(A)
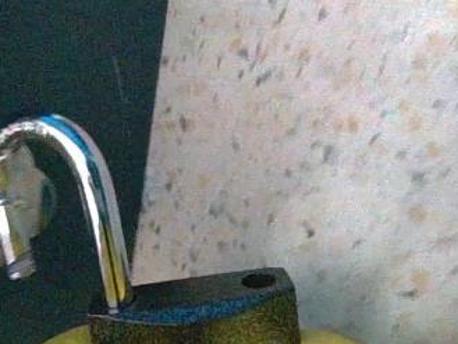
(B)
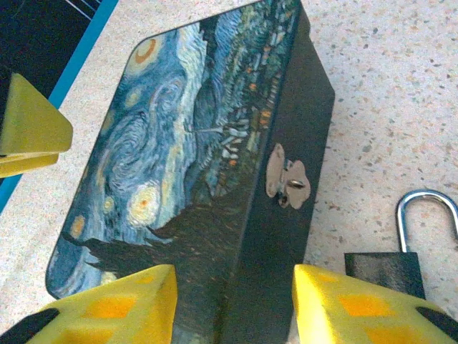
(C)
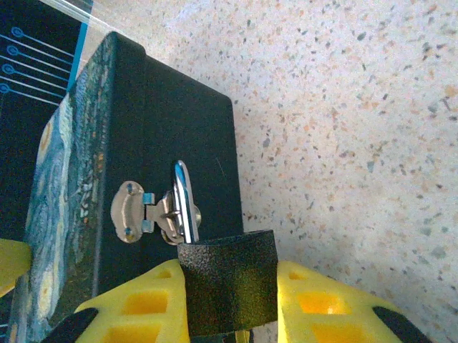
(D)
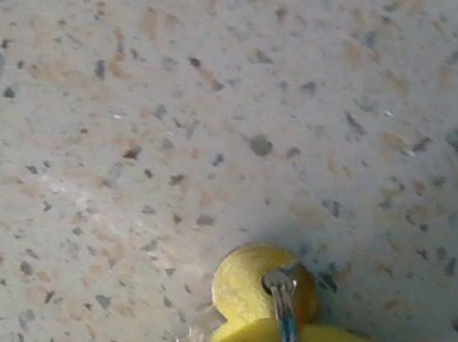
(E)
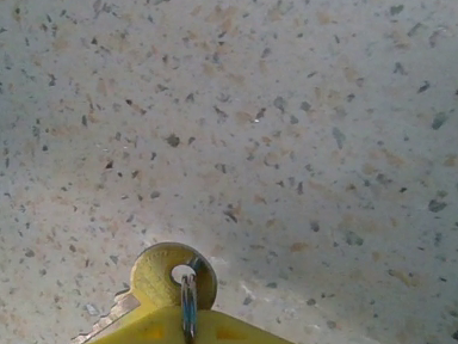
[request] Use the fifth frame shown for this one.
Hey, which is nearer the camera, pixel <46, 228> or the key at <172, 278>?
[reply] key at <172, 278>
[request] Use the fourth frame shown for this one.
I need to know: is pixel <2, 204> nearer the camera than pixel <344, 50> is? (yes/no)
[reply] No
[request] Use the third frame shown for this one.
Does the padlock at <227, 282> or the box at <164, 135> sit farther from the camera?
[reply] box
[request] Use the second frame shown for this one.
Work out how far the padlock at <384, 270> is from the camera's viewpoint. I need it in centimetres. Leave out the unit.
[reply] 12.2
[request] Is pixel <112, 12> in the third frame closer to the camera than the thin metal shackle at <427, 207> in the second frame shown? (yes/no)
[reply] No
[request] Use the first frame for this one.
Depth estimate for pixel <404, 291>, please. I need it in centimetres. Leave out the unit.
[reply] 9.7
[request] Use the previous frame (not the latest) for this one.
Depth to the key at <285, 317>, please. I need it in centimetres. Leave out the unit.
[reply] 8.9
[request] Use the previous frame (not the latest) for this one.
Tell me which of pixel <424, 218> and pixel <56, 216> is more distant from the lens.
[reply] pixel <56, 216>
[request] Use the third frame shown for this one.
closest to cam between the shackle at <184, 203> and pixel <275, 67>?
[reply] shackle at <184, 203>
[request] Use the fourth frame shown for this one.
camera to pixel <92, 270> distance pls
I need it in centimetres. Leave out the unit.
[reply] 11.0
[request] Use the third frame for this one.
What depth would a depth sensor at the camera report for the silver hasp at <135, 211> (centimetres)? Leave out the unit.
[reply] 10.4
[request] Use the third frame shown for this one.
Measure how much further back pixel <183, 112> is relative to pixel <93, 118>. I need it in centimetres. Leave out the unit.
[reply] 2.1
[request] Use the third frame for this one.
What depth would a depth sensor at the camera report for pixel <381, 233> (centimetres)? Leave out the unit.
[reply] 9.9
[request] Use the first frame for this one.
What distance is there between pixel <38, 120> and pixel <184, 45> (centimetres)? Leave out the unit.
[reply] 5.1
